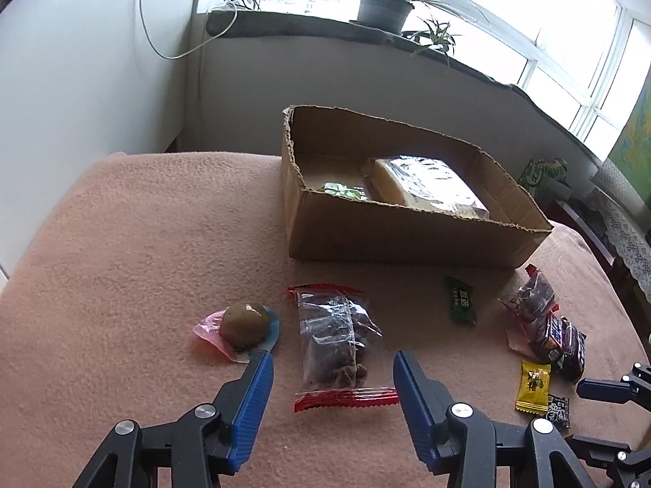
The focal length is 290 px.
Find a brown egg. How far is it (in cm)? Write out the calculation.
Location: (244, 325)
Endpoints: (228, 307), (261, 340)
Span in the image = sqrt((261 - 228)^2 + (340 - 307)^2) = 47 px
True span ≈ 2.6 cm
Distance = focal length * true span / span in the image = 290 * 2.6 / 47 = 16.0 cm
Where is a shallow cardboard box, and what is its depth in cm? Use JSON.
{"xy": [327, 144], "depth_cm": 29.1}
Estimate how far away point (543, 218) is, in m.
0.238
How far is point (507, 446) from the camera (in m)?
0.060
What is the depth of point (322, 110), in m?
0.258
